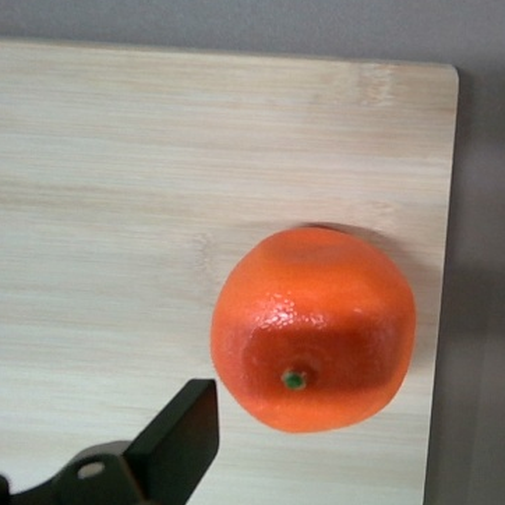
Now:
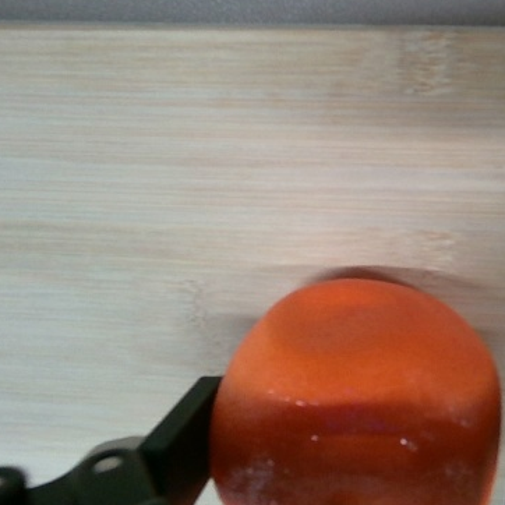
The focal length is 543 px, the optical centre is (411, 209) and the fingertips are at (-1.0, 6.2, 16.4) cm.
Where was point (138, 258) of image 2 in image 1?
[164, 216]
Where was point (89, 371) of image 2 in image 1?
[118, 304]
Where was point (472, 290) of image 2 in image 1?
[405, 246]
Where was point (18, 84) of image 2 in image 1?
[89, 86]
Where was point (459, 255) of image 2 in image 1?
[397, 220]
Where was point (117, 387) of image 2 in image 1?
[139, 317]
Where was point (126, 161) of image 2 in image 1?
[162, 143]
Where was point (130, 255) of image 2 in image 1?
[159, 213]
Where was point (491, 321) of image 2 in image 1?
[419, 270]
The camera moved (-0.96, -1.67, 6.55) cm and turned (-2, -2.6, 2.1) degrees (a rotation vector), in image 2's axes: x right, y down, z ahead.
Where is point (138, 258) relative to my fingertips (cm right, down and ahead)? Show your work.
In image 1: (164, 216)
Lens distortion: small
With the camera's turn undone = (164, 216) rotated by (2, 2.6, -2.1) degrees = (193, 206)
Disparity in x = 193 - 138 = 55 px
Pixels from centre = 193 - 411 = -218 px
Depth = (focal length × move right - pixels from centre × move ahead) / disparity = (543 × (-0.96) - (-218) × 6.55) / 55 = (-521.28 - (-1427.9)) / 55 = 906.62 / 55 = 16.5 cm
Right of the camera = (x - centre x) × depth / focal length = (138 - 411) × 16.5 / 543 = -8.3 cm
Down from the camera = (y - centre y) × depth / focal length = (258 - 209) × 16.5 / 543 = 1.5 cm
From the fingertips = (right, down, depth) - fingertips = (-8.3, 1.5, 16.5) - (-1.0, 6.2, 16.4) = (-7.3, -4.7, 0.1) cm
If I closed now, would that point be between the fingertips? no
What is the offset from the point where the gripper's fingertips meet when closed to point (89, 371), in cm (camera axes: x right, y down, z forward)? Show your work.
In image 1: (118, 304)
Lens distortion: small
With the camera's turn undone = (118, 304) rotated by (2, 2.6, -2.1) degrees = (154, 293)
Disparity in y = 293 - 371 = -78 px
Pixels from centre = 293 - 209 = 84 px
Depth = (focal length × move down - pixels from centre × move ahead) / disparity = (543 × (-1.67) - 84 × 6.55) / (-78) = (-906.81 - 550.2) / (-78) = -1457.01 / (-78) = 18.7 cm
Right of the camera ≈ -11.2 cm
Down from the camera ≈ 5.7 cm
From the fingertips = (right, down, depth) - fingertips = (-11.2, 5.7, 18.7) - (-1.0, 6.2, 16.4) = (-10.2, -0.5, 2.3) cm
If I closed now, would that point be between the fingertips? no
